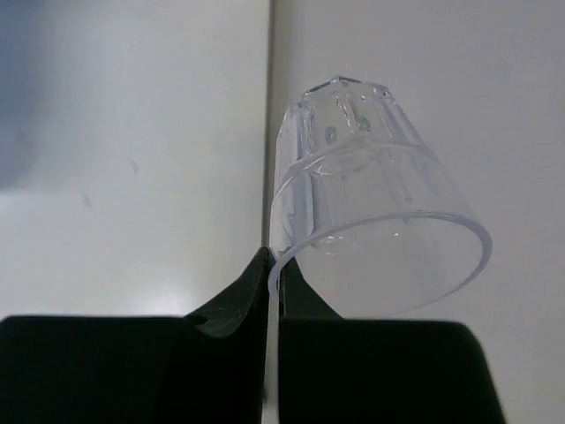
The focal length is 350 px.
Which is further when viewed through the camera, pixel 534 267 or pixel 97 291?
pixel 534 267

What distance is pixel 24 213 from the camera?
38.2 cm

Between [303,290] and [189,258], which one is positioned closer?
[303,290]

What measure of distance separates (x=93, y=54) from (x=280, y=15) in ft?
0.80

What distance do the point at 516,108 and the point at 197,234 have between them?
0.47 m

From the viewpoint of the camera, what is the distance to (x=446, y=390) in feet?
0.10

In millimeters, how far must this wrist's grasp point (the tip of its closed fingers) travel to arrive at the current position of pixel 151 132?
348

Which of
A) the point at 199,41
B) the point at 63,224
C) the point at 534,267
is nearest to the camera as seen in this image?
the point at 63,224

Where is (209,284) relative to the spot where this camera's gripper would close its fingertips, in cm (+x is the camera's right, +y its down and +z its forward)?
(-11.1, 9.0, 35.1)

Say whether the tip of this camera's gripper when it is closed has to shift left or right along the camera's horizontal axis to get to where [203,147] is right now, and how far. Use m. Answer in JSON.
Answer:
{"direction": "left", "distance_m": 0.111}

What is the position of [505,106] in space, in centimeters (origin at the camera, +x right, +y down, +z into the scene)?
(29.5, -14.1, 47.0)

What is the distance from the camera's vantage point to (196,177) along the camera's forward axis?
1.531ft

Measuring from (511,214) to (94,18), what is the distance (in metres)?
0.60

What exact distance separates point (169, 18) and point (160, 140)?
0.15 meters

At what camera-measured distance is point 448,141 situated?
1.521ft

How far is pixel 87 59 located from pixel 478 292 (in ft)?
1.96

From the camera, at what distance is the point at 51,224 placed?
0.40 meters

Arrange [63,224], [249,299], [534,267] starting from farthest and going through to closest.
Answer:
[534,267] > [63,224] > [249,299]

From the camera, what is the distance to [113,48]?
1.307 ft

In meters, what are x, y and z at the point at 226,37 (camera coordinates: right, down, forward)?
(-0.085, -0.228, 0.457)

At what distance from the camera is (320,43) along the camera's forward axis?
0.42m

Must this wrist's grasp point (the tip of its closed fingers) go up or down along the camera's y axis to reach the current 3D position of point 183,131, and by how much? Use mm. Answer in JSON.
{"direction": "up", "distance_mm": 121}

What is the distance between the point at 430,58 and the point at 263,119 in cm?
23.4

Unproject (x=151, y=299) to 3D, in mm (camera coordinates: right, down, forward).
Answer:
(-187, 122, 464)

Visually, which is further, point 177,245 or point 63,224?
point 177,245

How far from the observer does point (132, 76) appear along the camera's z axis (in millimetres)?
412

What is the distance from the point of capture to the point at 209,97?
45.9 cm
